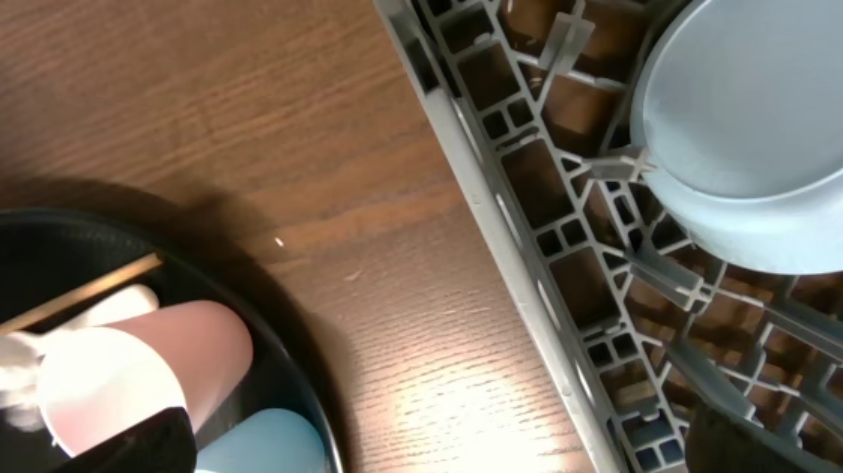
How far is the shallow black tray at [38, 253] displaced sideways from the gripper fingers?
Left by 10.2 in
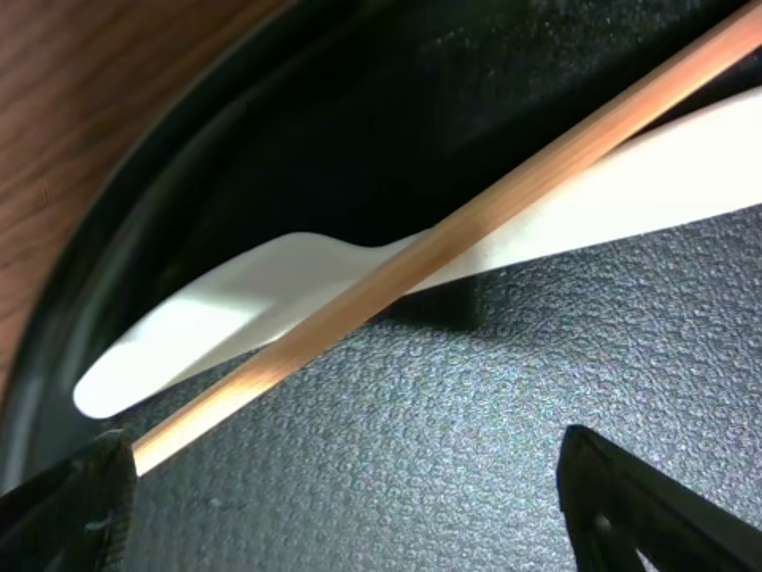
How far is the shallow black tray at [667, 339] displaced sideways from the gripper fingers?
Right by 2.9 in
